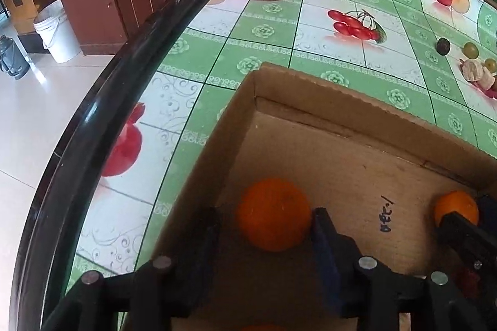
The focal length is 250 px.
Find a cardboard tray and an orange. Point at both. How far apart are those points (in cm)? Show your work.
Cardboard tray: at (354, 152), depth ≈ 15.5 cm
Orange: at (272, 213), depth ≈ 10.4 cm
Offset in the image plane ≈ 6.0 cm
Depth offset = 15.5 - 10.4 = 5.1 cm
Total distance = √(offset in the image plane² + depth offset²) = √(6.0² + 5.1²) = 7.9 cm
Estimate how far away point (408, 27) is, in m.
0.260
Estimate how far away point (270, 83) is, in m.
0.144
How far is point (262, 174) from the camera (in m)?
0.143
